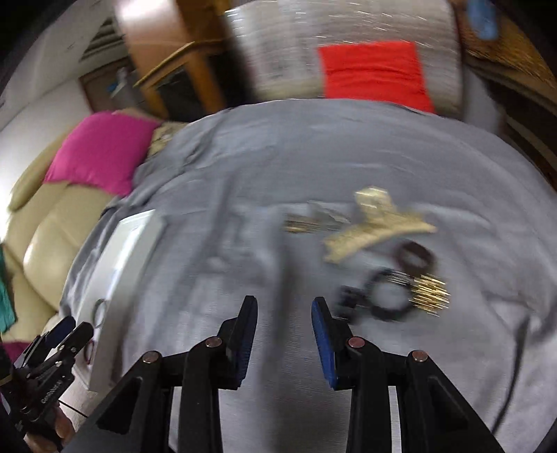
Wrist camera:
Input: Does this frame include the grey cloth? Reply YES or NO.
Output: YES
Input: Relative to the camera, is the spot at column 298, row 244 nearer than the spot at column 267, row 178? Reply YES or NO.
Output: YES
